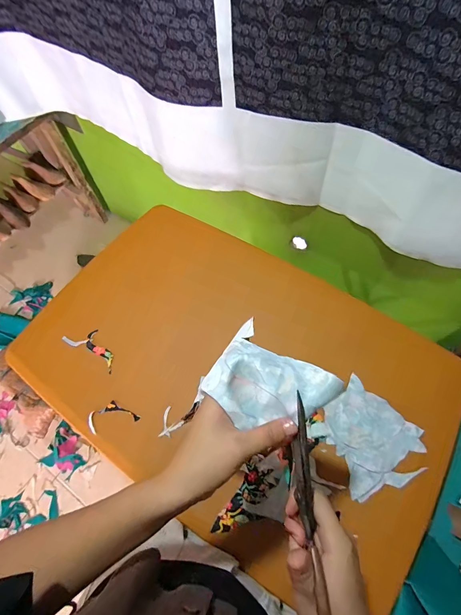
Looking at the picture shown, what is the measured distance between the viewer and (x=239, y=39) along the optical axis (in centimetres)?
56.8

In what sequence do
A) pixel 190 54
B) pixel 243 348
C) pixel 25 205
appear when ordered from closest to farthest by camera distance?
pixel 243 348, pixel 190 54, pixel 25 205

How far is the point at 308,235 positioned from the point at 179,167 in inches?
16.68

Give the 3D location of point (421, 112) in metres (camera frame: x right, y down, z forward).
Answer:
(0.319, -0.324, 0.531)

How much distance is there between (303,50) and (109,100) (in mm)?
645

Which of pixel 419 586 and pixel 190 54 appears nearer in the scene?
pixel 419 586

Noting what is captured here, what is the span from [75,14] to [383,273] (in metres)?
1.002

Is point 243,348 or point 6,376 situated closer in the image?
point 243,348

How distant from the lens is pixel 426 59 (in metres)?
0.481

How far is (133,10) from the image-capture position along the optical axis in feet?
1.948

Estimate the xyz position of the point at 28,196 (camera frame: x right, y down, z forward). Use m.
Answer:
(-0.856, -0.469, 1.354)

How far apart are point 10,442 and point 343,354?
50.39 inches

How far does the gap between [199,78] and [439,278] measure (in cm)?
73.4

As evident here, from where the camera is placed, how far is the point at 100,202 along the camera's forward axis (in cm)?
153.8

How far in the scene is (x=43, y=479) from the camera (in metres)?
1.127

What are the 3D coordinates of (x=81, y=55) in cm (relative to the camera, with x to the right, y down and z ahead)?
(-39.9, -67.6, 85.7)

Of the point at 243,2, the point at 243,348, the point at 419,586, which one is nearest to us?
the point at 243,348

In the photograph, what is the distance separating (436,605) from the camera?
42.4 centimetres

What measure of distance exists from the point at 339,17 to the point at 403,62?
12.2 centimetres

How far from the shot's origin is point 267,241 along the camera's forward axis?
1081 millimetres

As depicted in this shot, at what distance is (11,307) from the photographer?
4.709ft

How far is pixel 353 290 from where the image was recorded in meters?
1.003

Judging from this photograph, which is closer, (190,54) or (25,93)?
(190,54)
